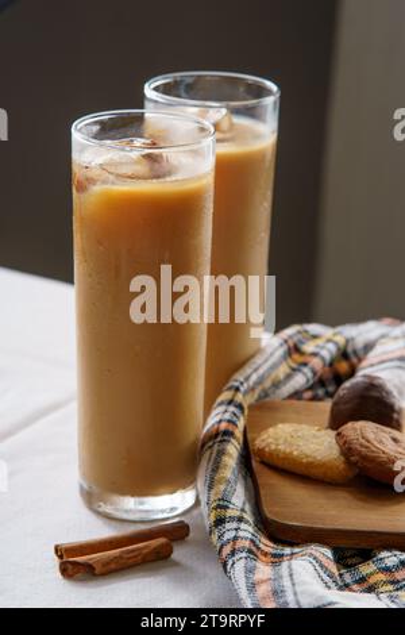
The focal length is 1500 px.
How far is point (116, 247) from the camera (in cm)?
59.9
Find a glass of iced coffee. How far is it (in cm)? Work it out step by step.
Pixel: (138, 306)
Edges: (138, 516), (142, 111)
Size in pixels = √((142 - 138)² + (516 - 111)²) = 405 px
True size ≈ 16.6 cm
Depth = focal length · true size / size in pixels = 1500 · 16.6 / 405 = 61.5 cm
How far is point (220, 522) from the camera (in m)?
0.608
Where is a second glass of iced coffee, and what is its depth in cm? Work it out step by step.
Pixel: (231, 193)
Edges: (209, 410), (226, 74)
Size in pixels = √((226 - 209)² + (410 - 74)²) = 336 px
True size ≈ 15.3 cm
Depth = focal length · true size / size in pixels = 1500 · 15.3 / 336 = 68.3 cm
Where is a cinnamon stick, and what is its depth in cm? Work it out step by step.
Pixel: (123, 539)
Edges: (56, 553), (189, 527)
Size in pixels = √((189 - 56)² + (553 - 527)²) = 136 px
True size ≈ 5.5 cm
Depth = focal length · true size / size in pixels = 1500 · 5.5 / 136 = 60.7 cm
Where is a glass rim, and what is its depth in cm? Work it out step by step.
Pixel: (137, 114)
Edges: (72, 129), (215, 134)
Size in pixels = √((215 - 72)² + (134 - 129)²) = 143 px
True size ≈ 5.7 cm
Depth = focal length · true size / size in pixels = 1500 · 5.7 / 143 = 59.8 cm
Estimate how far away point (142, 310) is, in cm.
60.8
